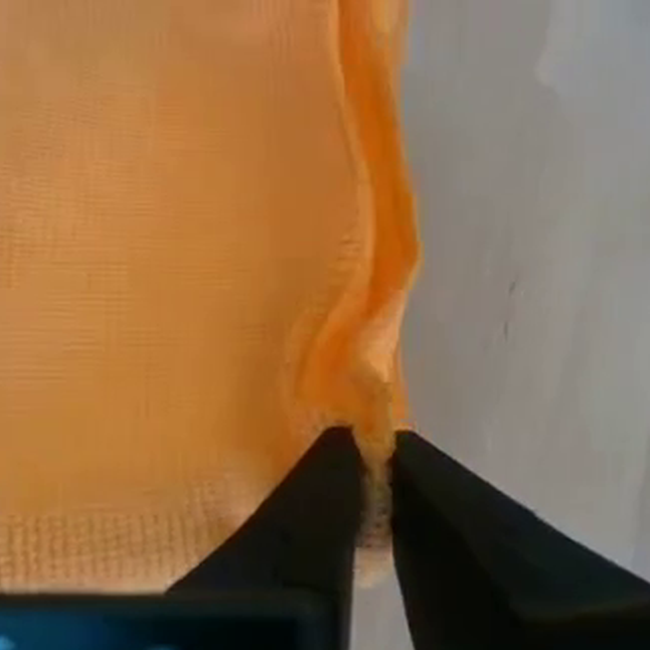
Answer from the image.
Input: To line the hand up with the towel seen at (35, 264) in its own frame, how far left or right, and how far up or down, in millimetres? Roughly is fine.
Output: Move 69 millimeters to the left and 25 millimeters up.
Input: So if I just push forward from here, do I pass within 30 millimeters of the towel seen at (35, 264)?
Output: no
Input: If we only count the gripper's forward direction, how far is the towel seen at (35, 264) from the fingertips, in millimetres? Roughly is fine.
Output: Close to 48 millimeters.
